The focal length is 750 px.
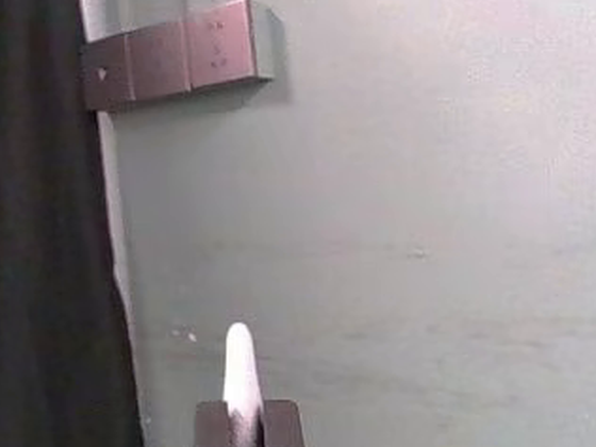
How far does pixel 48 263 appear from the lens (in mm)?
913

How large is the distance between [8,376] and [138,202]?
26.7cm

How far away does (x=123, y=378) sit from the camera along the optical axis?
3.070ft

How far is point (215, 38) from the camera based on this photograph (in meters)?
0.811

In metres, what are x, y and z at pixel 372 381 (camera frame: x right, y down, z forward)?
(0.074, 0.163, 0.812)

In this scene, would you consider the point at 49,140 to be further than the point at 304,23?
Yes

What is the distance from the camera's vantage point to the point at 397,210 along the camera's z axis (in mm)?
775

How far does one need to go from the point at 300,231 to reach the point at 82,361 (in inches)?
13.14

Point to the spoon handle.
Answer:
[238,380]

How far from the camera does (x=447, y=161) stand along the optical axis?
2.439 feet

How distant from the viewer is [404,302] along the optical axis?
785mm

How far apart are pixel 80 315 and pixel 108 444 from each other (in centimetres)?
16.2

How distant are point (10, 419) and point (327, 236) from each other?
17.89 inches

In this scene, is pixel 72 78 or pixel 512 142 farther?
pixel 72 78

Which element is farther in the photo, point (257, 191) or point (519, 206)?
point (257, 191)

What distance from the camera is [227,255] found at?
886 millimetres

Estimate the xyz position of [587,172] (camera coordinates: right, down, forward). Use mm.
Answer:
(250, -47, 685)

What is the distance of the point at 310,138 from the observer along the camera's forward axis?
0.813 m
